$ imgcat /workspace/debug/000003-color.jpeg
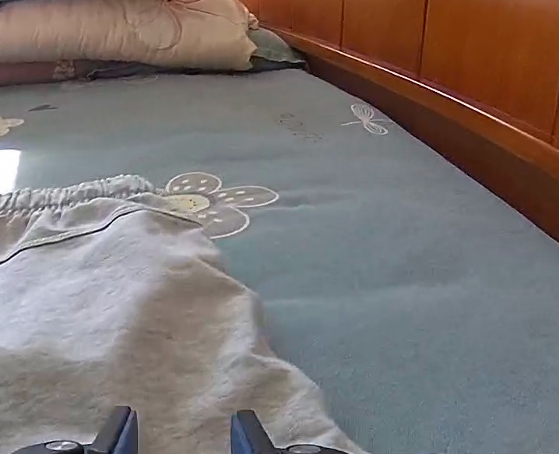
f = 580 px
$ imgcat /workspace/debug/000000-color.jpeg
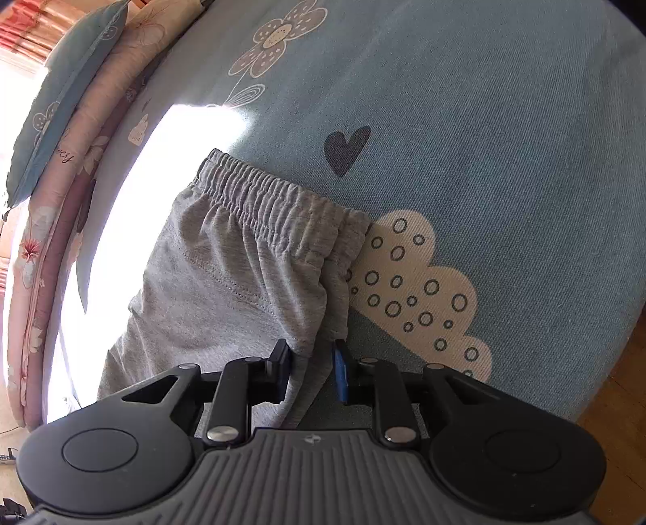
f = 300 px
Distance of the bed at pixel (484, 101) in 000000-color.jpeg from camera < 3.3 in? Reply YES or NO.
NO
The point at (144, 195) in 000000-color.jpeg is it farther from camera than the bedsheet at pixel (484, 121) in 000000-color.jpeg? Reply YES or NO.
YES
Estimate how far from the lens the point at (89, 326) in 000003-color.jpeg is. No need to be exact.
That's 10 in.
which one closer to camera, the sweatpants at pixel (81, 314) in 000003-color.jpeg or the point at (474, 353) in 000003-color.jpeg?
The sweatpants at pixel (81, 314) in 000003-color.jpeg is nearer the lens.
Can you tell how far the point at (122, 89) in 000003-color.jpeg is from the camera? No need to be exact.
The point at (122, 89) in 000003-color.jpeg sits about 36 in away.
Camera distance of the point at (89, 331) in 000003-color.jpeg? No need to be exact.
Somewhere near 10 in.
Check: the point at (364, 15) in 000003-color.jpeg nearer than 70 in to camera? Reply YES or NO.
YES
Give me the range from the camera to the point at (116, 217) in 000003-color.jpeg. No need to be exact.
About 14 in.
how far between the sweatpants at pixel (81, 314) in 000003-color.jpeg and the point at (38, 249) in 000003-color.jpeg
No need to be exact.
The distance is about 3 in.
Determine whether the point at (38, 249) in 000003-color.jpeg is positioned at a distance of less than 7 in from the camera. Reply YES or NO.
NO
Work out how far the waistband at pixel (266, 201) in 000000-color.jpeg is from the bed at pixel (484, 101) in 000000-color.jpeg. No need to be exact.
6 in
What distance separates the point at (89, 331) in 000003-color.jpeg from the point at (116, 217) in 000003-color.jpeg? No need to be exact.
They're about 4 in apart.
